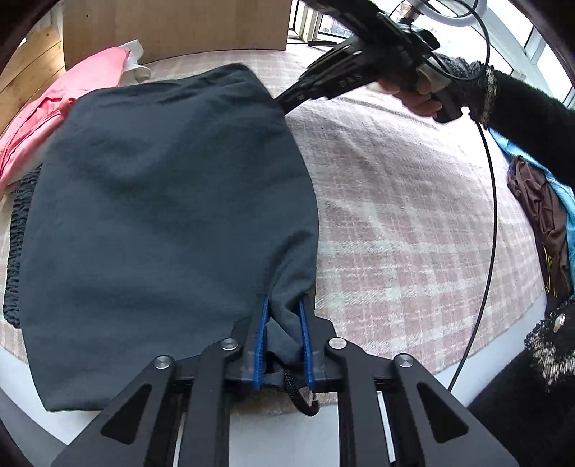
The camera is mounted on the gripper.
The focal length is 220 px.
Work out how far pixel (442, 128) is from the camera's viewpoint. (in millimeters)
Approximately 280mm.
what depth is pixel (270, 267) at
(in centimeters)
It's 14.0cm away.
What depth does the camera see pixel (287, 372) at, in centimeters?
Approximately 9.1cm.
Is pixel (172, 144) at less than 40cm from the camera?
yes
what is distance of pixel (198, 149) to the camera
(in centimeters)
It's roughly 16.9cm from the lens.
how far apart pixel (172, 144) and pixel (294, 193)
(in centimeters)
My estimate is 12.0cm.
